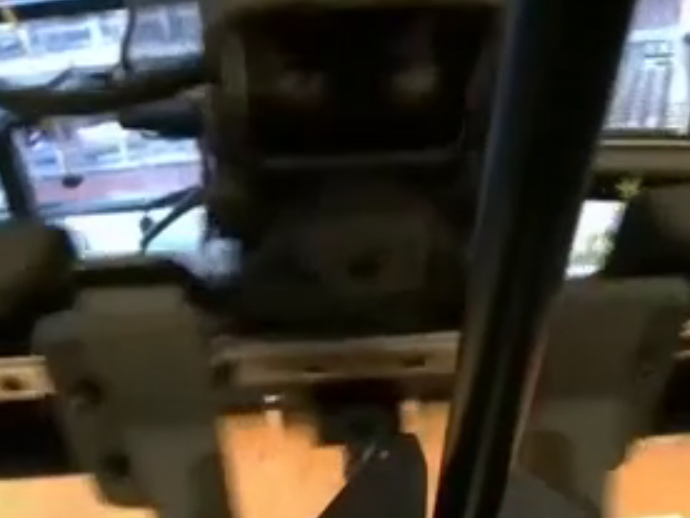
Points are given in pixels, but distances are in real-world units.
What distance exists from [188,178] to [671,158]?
2.609 m

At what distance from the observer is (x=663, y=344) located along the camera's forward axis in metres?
0.149

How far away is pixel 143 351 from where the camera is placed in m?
0.146

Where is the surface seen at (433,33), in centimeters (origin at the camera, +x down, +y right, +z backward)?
(-3.7, 1.5, -13.7)

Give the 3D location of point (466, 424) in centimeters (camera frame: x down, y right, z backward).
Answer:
(1.4, 1.0, -6.7)

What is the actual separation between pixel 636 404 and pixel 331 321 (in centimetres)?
6.2

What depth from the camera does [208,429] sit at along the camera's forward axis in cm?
15.3

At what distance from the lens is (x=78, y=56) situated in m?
3.349

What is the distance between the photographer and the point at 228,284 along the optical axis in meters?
0.161

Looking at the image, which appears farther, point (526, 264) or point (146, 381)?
point (146, 381)

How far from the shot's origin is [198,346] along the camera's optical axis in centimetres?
14.7

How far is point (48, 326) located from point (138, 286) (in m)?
0.019

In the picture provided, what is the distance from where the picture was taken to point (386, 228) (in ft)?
0.527

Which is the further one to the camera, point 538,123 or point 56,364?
point 56,364

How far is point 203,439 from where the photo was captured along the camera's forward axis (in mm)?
154

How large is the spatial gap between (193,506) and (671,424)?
100mm

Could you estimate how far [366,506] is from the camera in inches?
3.10

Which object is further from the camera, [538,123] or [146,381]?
[146,381]

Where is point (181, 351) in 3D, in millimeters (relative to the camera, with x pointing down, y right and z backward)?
(17, -30, -146)

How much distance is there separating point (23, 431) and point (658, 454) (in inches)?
20.09
